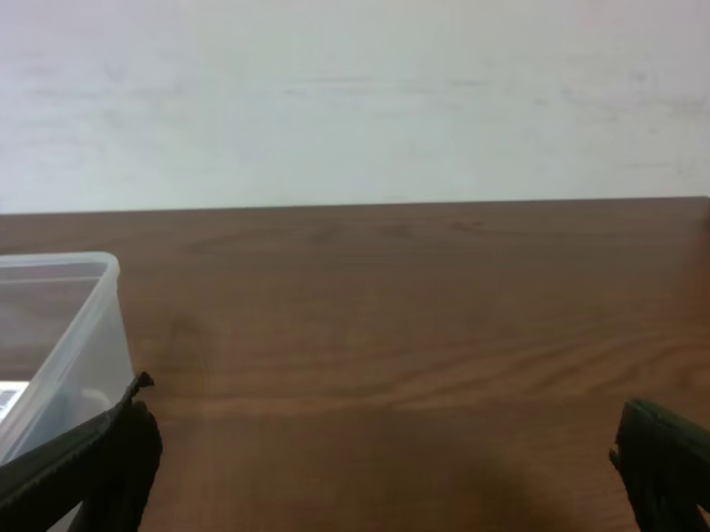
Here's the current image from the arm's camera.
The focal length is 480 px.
The gripper tips — how far from the container seen at (18, 315)?
0.325 m
